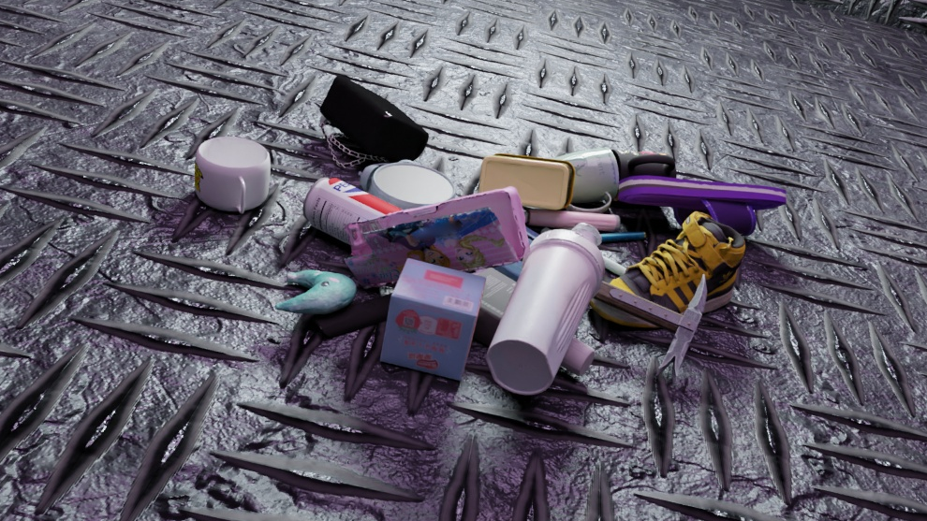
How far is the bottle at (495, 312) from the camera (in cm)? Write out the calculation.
Opposite edges: (476, 272), (587, 369)
Physical size across the line of sight ≈ 17.3 cm
Apparent size = √((587 − 476)² + (369 − 272)²) = 147 px
Focal length ≈ 860 px
Distance from the camera = focal length × physical size / apparent size = 860 × 17.3 / 147 = 101.2 cm
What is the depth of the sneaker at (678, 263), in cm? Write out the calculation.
Opposite edges: (617, 324), (731, 227)
Physical size across the line of sight ≈ 19.6 cm
Apparent size = √((731 − 617)² + (324 − 227)²) = 150 px
Distance from the camera = focal length × physical size / apparent size = 860 × 19.6 / 150 = 112.4 cm
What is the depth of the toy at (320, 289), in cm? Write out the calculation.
Opposite edges: (286, 280), (357, 288)
Physical size across the line of sight ≈ 8.0 cm
Apparent size = √((357 − 286)² + (288 − 280)²) = 71 px
Distance from the camera = focal length × physical size / apparent size = 860 × 8.0 / 71 = 96.9 cm
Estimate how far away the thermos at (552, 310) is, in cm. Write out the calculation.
Opposite edges: (590, 224), (521, 395)
Physical size across the line of sight ≈ 20.1 cm
Apparent size = √((590 − 521)² + (395 − 224)²) = 184 px
Distance from the camera = focal length × physical size / apparent size = 860 × 20.1 / 184 = 93.9 cm
